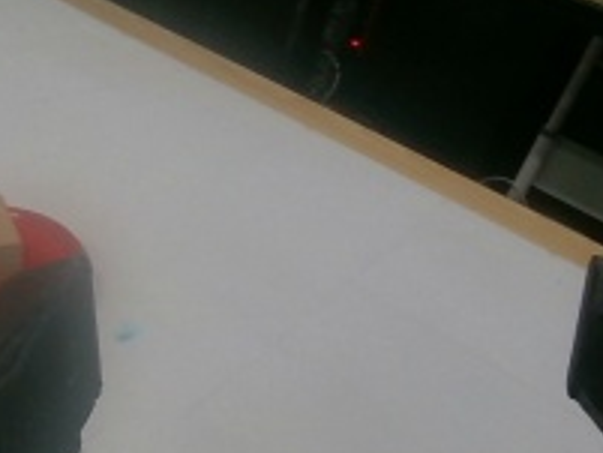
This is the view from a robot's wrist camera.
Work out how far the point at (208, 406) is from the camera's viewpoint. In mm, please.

It's roughly 250 millimetres from the lens.

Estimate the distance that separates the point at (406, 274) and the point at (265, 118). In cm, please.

19.2 centimetres or so.

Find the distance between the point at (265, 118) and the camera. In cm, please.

That's 50.3 centimetres.

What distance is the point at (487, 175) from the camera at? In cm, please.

Looks like 185.5 centimetres.

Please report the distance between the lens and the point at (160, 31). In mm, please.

About 662 millimetres from the camera.

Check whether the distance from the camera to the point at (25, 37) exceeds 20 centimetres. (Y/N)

Y

